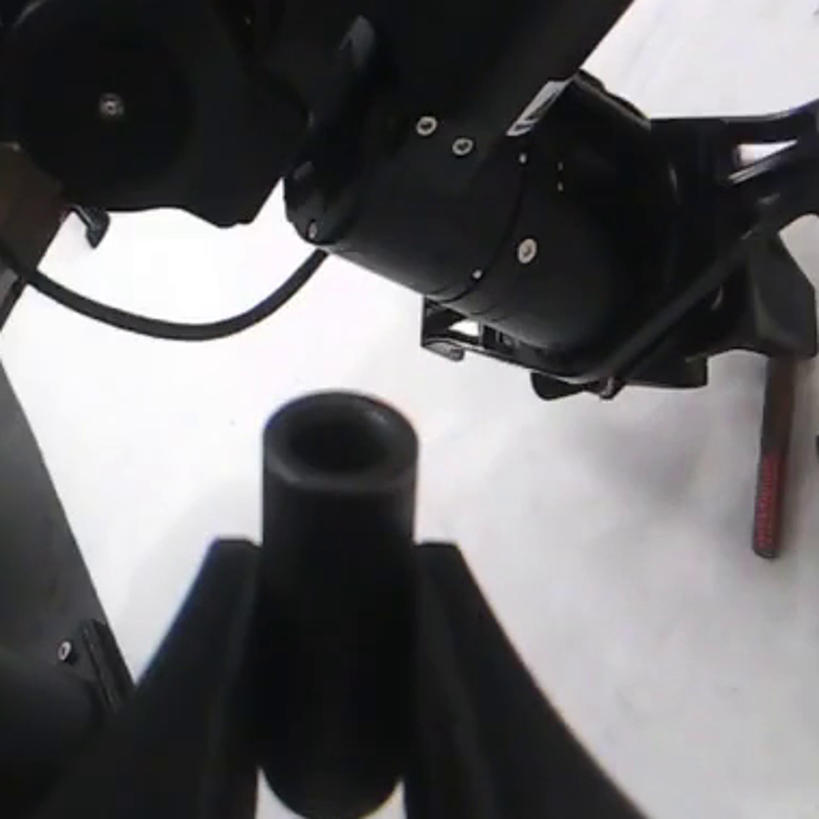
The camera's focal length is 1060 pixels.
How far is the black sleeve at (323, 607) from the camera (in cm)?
10.7
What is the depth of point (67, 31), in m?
0.200
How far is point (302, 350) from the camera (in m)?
0.520
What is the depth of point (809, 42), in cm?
41.3
